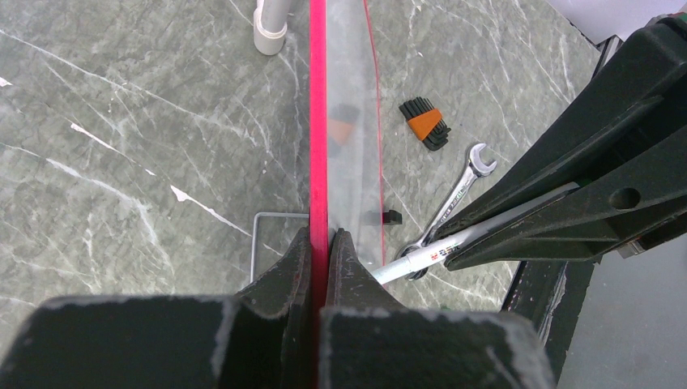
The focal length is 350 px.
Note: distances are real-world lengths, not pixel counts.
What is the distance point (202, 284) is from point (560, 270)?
49.0 centimetres

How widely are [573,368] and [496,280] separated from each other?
177 mm

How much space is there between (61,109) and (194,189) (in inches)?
5.85

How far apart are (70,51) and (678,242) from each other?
938 millimetres

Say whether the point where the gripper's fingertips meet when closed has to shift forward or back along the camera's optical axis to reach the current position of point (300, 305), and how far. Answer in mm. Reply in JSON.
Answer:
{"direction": "back", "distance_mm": 77}

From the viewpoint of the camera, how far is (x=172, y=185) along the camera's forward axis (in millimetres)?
367

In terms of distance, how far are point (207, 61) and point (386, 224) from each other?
284 millimetres

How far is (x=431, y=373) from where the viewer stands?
0.098ft

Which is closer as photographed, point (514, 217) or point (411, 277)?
point (514, 217)

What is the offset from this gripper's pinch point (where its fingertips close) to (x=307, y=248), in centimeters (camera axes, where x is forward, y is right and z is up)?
(-3.5, -0.5, 0.1)

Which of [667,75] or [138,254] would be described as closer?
[667,75]

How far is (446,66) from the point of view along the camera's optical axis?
1.662 feet

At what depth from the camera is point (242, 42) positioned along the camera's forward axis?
0.415 meters

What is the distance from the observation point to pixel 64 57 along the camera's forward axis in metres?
0.353

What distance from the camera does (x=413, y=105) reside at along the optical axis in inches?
18.47

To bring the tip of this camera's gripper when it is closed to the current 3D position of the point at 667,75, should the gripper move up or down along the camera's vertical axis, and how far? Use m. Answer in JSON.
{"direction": "up", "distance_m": 0.060}

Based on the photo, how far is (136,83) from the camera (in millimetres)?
371

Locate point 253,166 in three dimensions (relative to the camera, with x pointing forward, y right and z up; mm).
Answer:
(397, -100, 34)

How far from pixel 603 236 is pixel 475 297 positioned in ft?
1.062

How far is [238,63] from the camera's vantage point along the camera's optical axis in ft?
1.342

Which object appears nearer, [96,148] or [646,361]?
[96,148]

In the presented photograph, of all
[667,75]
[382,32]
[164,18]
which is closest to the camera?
[667,75]

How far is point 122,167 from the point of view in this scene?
354 millimetres

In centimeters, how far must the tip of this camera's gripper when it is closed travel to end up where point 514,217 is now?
9.3

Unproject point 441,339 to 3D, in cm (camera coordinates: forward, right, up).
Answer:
(3.2, 0.9, -1.3)

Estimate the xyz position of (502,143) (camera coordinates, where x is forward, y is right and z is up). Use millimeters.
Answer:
(518, 238, 80)

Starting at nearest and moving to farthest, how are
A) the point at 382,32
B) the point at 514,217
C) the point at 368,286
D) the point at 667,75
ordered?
the point at 368,286 → the point at 667,75 → the point at 514,217 → the point at 382,32
